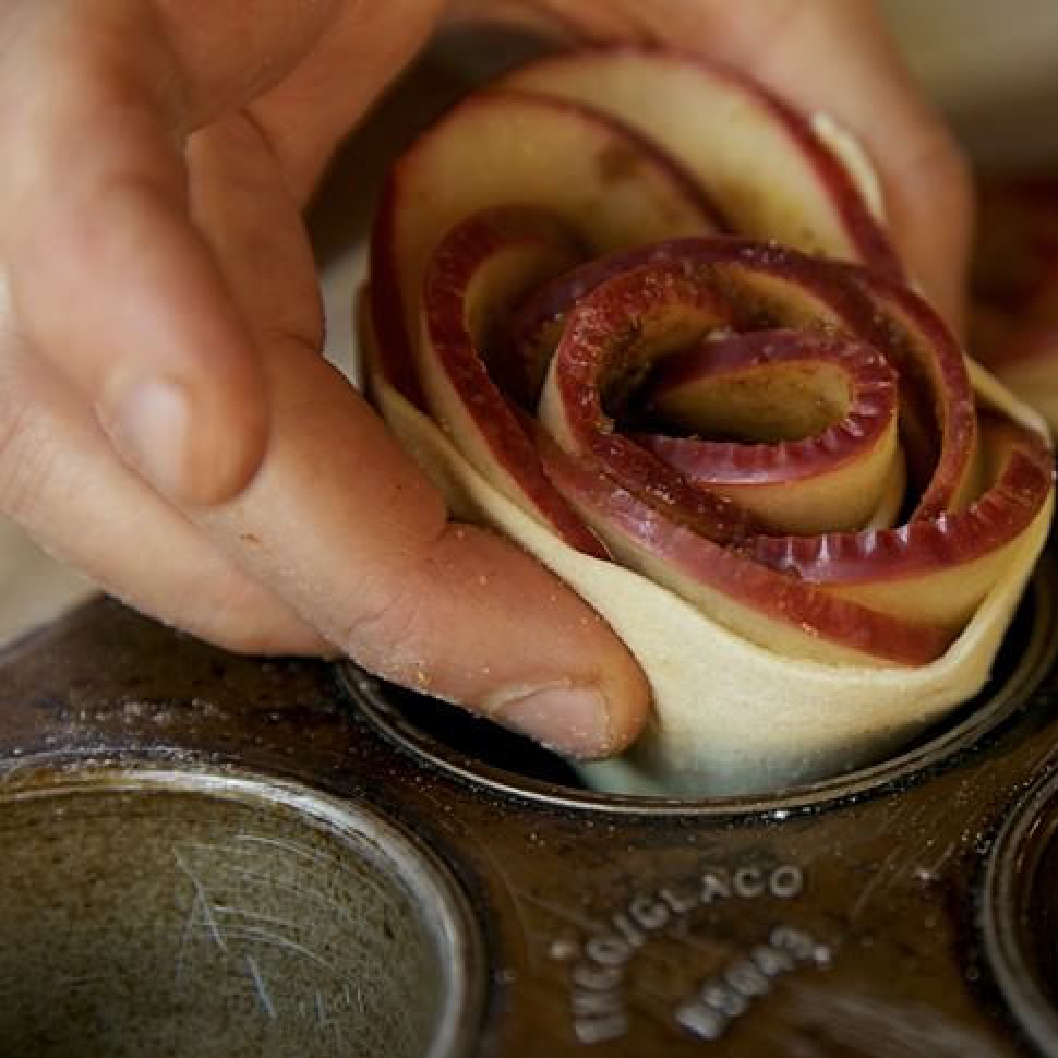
[request] the depth at the apple rose pastry at column 703, row 406? [cm]
[reply] 29.0 cm
[request] Okay, the spot at column 105, row 350 versus the spot at column 481, row 134: which one's closer to the camera?
[reply] the spot at column 105, row 350
[request] What's the camera's distance to the spot at column 22, row 936? [cm]
[reply] 28.8 cm
[request] What's the camera depth reading for the spot at column 653, row 352? [cm]
[reply] 28.9 cm
[request] Give an estimate of the distance between the apple rose pastry at column 703, row 406 and the spot at column 481, row 134. [cm]
[reply] 3.7 cm
[request] What is the true 3D distance from the spot at column 105, row 350 to the spot at column 22, row 936? [cm]
[reply] 8.3 cm
